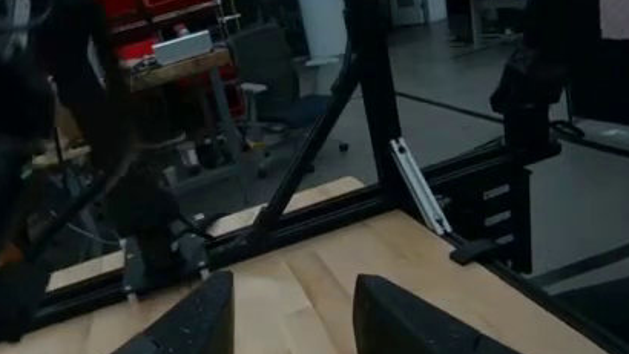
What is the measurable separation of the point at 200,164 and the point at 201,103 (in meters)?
0.43

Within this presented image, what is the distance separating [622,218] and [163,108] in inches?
97.23

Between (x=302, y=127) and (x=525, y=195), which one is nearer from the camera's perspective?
(x=525, y=195)

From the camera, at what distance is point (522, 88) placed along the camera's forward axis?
73.4cm

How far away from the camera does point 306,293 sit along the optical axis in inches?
23.97

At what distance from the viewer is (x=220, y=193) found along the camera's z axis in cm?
326.8

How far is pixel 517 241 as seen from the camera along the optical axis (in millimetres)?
834

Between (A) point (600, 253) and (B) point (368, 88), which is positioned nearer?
(B) point (368, 88)

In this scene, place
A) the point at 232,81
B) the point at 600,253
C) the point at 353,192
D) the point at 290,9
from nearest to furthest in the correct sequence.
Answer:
the point at 353,192 → the point at 600,253 → the point at 232,81 → the point at 290,9

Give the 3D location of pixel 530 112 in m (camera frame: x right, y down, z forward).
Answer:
(0.311, -0.093, 0.772)

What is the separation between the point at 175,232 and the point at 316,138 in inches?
9.72

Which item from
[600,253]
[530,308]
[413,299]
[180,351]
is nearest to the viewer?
[180,351]

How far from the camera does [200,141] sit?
126.74 inches

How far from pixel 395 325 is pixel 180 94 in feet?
10.40

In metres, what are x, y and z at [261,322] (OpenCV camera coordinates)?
(-0.063, 0.170, 0.568)

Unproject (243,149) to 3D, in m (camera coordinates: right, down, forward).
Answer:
(-0.509, -0.192, 3.481)

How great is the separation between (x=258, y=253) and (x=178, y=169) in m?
2.66

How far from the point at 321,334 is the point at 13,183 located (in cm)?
37.4

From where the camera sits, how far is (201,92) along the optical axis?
3.06 metres

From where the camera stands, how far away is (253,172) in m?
3.54

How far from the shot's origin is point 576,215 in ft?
7.82

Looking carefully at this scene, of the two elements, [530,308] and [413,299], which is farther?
[530,308]

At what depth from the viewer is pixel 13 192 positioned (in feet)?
0.75
